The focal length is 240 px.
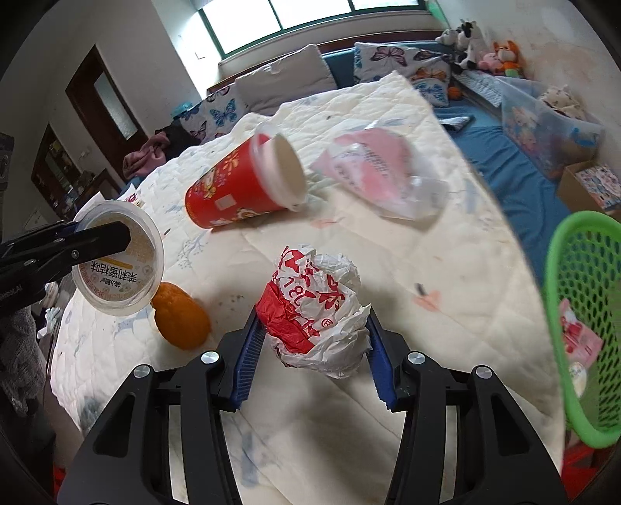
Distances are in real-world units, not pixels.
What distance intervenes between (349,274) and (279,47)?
239.4 centimetres

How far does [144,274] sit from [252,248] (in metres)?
0.11

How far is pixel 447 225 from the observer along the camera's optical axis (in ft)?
0.54

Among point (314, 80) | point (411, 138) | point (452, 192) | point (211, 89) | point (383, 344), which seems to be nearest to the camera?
point (383, 344)

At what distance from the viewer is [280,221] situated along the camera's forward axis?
0.765 feet

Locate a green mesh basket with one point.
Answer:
(582, 311)

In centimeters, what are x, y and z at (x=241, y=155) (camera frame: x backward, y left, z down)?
(-18.8, 6.1, -8.1)

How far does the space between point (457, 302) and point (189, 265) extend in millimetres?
254

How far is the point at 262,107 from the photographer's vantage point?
135.3cm

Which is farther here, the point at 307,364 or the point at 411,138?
the point at 411,138

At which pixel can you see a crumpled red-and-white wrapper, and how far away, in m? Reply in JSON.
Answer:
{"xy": [314, 311], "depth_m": 0.087}

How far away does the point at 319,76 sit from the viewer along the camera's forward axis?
1.18 m

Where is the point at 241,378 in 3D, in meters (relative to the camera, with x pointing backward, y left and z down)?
(-0.073, 0.025, 0.045)

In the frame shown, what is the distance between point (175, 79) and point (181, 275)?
2073 mm

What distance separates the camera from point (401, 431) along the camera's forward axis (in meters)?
0.10

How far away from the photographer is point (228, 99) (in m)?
1.34

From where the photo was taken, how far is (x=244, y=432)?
0.12 metres

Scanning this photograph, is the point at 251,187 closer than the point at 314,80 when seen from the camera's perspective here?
Yes

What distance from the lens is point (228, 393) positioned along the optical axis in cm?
6.4
